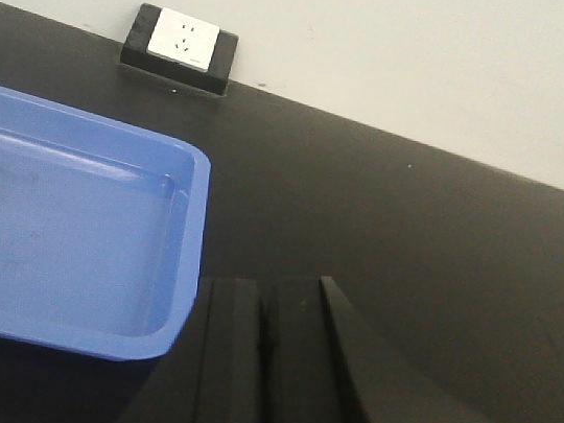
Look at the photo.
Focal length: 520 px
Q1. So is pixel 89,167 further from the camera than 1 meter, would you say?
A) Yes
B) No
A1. B)

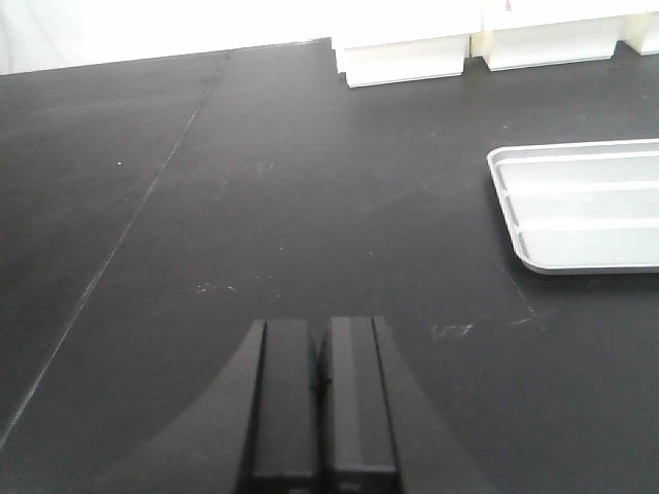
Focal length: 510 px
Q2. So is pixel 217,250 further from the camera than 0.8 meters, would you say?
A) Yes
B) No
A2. B)

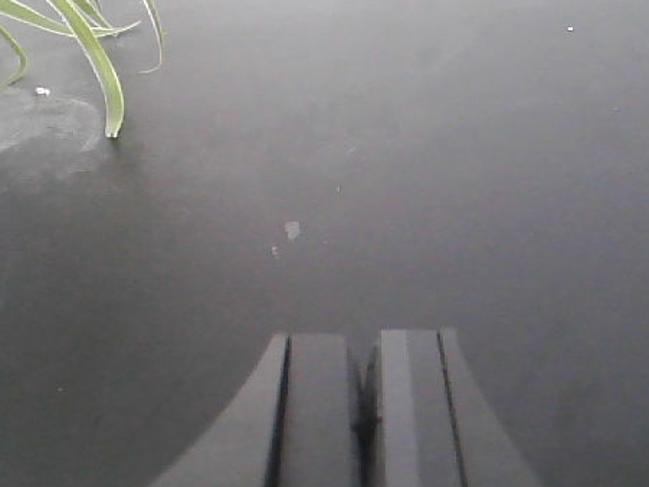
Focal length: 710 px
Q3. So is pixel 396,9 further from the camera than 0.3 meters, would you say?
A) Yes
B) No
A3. A)

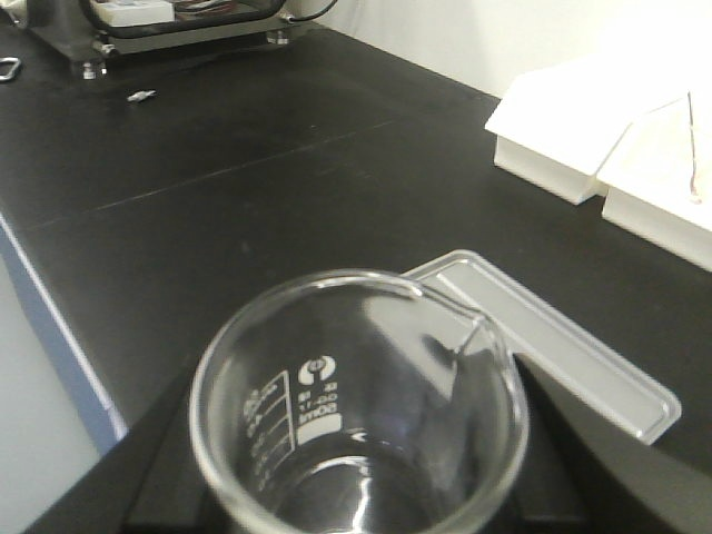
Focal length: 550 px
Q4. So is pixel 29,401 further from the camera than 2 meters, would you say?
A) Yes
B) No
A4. B)

